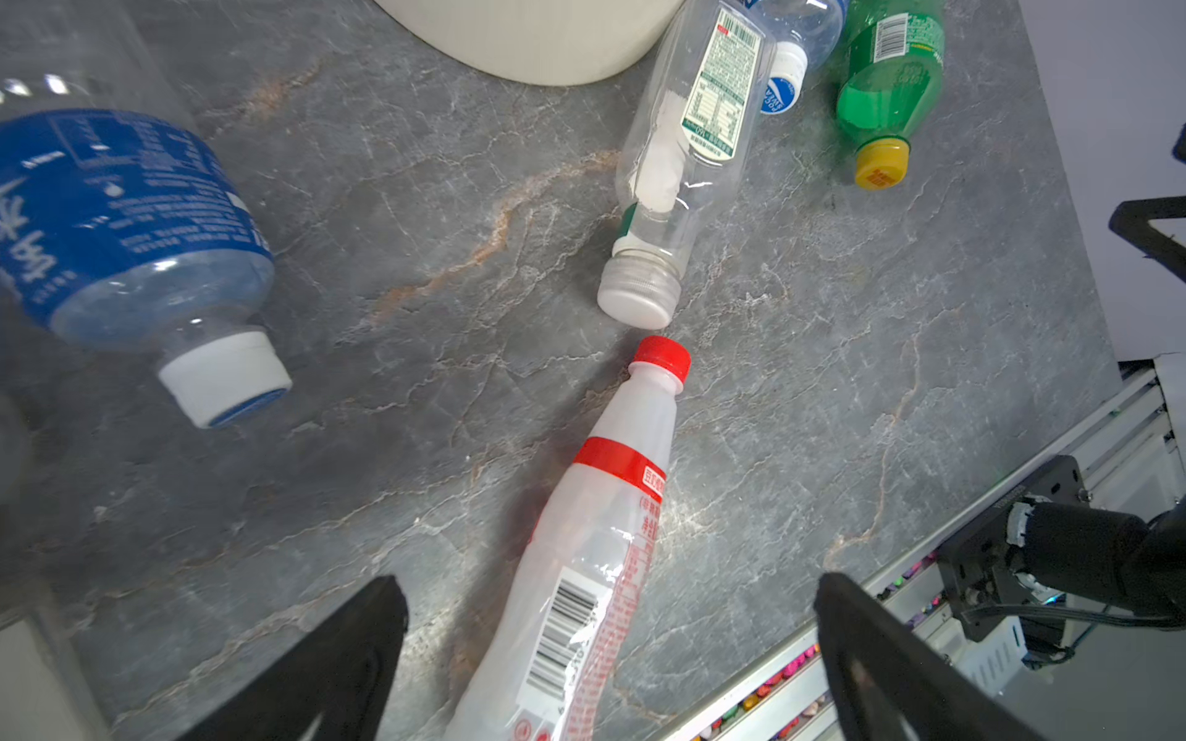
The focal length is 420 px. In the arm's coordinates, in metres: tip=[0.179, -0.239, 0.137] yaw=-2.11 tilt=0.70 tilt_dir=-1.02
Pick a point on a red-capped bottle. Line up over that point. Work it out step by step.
Red-capped bottle: at (632, 436)
Going straight down, the gripper lands at: (506, 509)
Error right in the picture ≈ 0.049 m
Error up in the picture ≈ 0.034 m
Picture right, in the arm's axes = (cos(yaw), sin(yaw)) = (cos(-2.11), sin(-2.11)) = (-0.513, -0.858)
Picture up, in the arm's axes = (-sin(yaw), cos(yaw)) = (0.858, -0.513)
Move = error right × picture right + error up × picture up = 0.049 × (-0.513, -0.858) + 0.034 × (0.858, -0.513) = (0.004, -0.059) m
Goal = tip + move = (0.179, -0.239) + (0.004, -0.059) = (0.183, -0.298) m
Length of the move = √(0.004² + (-0.059)²) = 0.059 m
Lined up already (within 0.02 m)? 0.059 ≥ 0.02, so no
